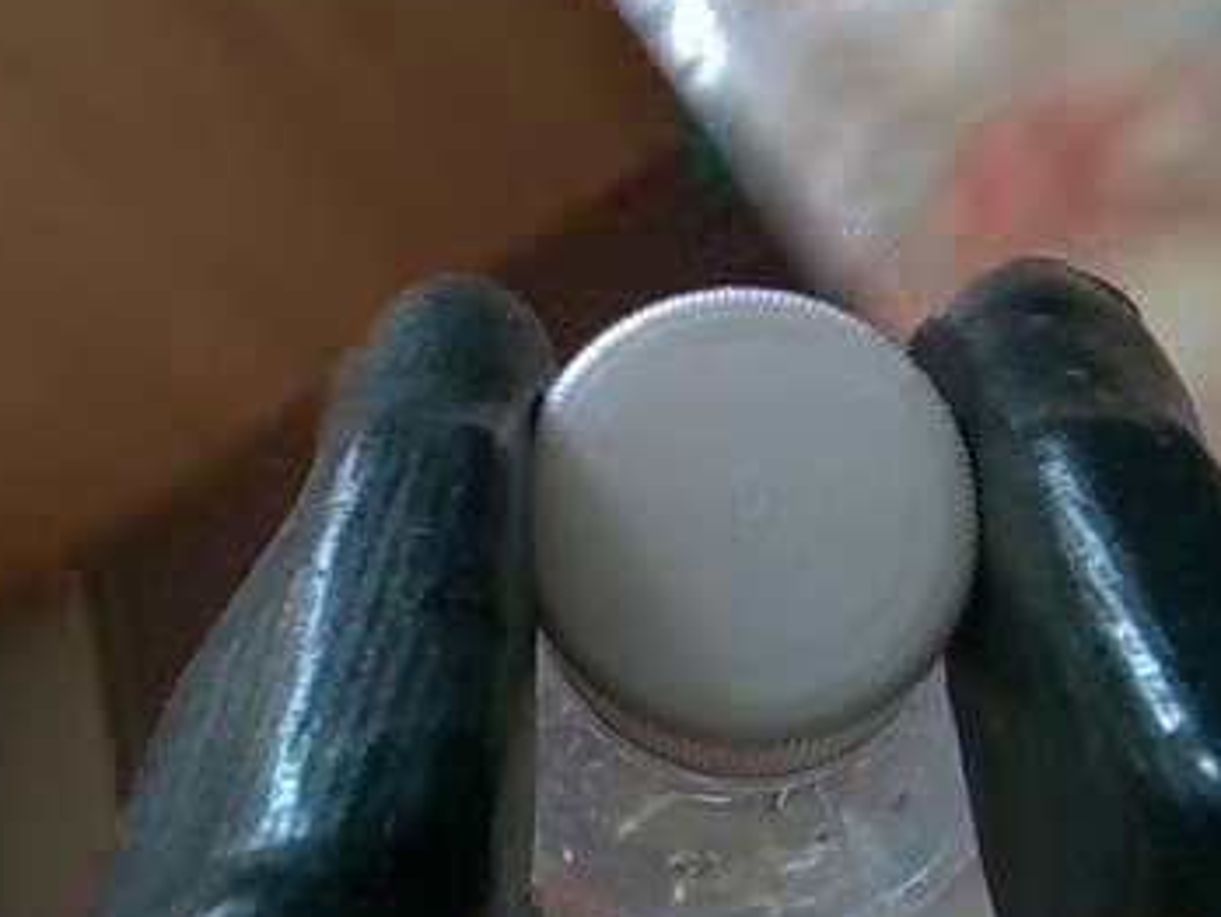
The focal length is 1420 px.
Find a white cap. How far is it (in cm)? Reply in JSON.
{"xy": [753, 509], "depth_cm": 8.3}
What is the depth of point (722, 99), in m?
0.345
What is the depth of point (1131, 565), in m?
0.068
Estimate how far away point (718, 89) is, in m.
0.348
